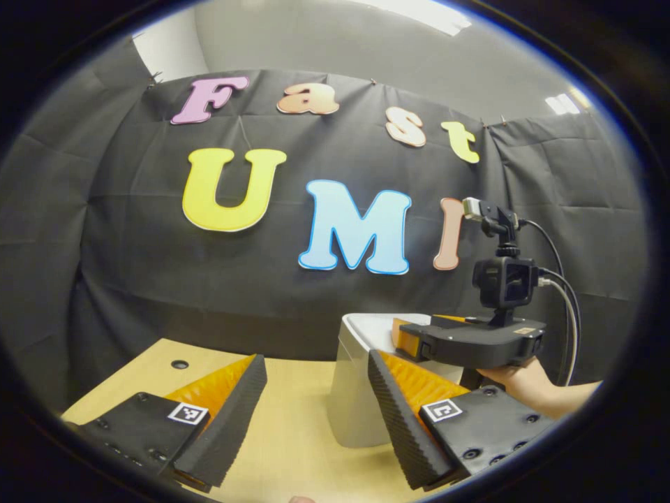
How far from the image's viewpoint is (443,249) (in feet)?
2.659

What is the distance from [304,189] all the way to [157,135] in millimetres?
712

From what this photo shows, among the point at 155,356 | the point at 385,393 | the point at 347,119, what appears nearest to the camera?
the point at 385,393

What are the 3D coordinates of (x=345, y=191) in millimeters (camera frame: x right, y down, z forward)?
(38, -235, 743)

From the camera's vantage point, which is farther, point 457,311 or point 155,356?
point 457,311

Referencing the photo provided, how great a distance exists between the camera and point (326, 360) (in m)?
0.739

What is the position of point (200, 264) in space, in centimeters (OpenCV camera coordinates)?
(-44.0, 4.6, 64.0)

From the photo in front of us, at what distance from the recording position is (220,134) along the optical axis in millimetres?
658

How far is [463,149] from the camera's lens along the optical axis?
2.945 ft

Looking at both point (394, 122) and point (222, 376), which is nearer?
point (222, 376)

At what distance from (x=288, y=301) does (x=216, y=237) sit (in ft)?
1.111

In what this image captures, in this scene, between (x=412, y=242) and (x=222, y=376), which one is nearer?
(x=222, y=376)

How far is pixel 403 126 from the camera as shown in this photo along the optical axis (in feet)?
2.591

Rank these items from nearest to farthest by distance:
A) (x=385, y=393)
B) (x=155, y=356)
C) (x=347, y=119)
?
(x=385, y=393), (x=155, y=356), (x=347, y=119)

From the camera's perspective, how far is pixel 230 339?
66.0cm

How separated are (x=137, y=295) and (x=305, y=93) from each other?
1162 millimetres

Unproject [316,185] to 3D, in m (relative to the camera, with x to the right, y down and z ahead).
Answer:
(-0.059, -0.252, 0.720)

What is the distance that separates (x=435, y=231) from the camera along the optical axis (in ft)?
2.674

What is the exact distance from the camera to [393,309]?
777 millimetres

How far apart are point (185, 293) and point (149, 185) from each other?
0.490 metres

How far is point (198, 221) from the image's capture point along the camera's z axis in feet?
2.090

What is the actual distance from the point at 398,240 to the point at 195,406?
0.779 meters

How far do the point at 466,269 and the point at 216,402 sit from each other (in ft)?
3.335
